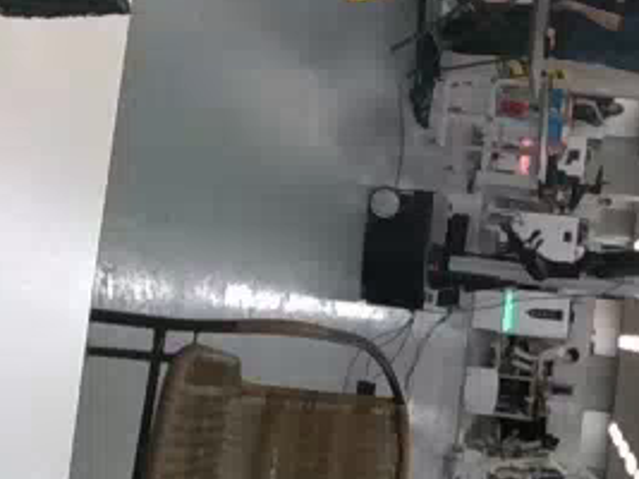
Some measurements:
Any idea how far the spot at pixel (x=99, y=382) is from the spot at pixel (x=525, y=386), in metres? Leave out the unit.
6.45
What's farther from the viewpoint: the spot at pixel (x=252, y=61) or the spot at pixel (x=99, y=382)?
spot at pixel (x=252, y=61)
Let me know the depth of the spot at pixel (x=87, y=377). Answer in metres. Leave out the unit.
2.18
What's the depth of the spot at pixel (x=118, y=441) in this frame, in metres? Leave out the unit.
2.35
